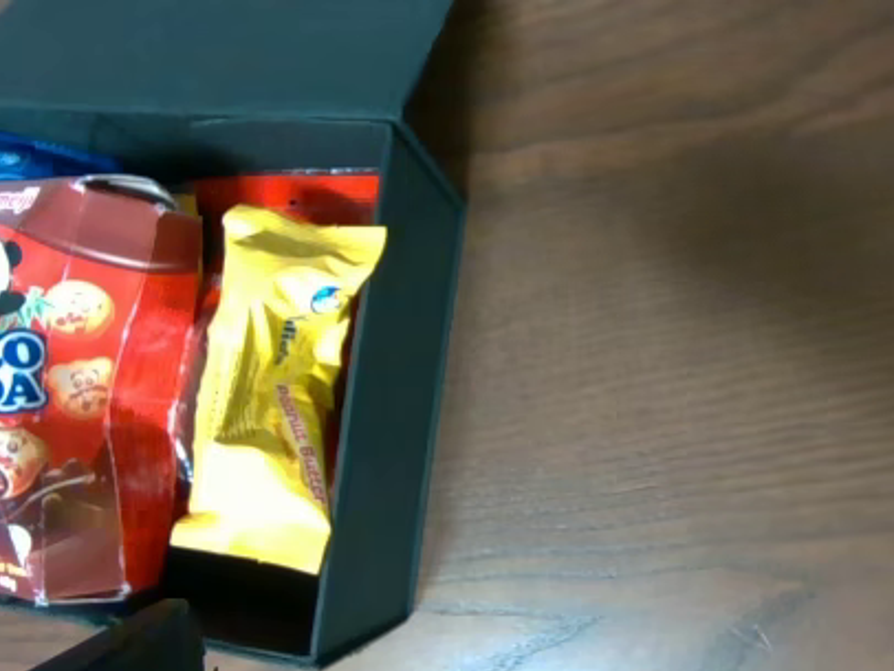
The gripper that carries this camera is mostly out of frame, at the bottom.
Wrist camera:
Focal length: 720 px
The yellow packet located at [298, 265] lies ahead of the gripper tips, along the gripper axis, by 6.2 inches.
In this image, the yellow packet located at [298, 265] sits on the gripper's left.
